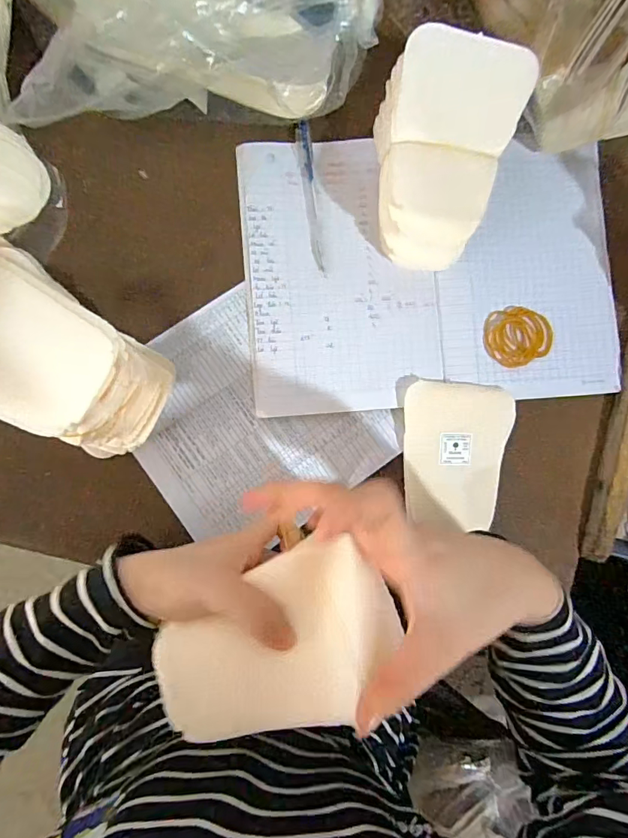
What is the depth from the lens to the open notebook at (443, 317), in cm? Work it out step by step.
Opposite edges: (243, 272), (609, 272)
Actual size across the line of sight ≈ 33.9 cm
Apparent size = 609 - 243 = 366 px
Focal length ≈ 450 px
Distance from the camera = focal length * actual size / apparent size = 450 * 33.9 / 366 = 41.7 cm
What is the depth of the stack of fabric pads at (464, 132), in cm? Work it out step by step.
Opposite edges: (480, 34), (391, 261)
Actual size across the line of sight ≈ 20.2 cm
Apparent size = sqrt((480 - 391)^2 + (261 - 34)^2) = 244 px
Distance from the camera = focal length * actual size / apparent size = 450 * 20.2 / 244 = 37.3 cm
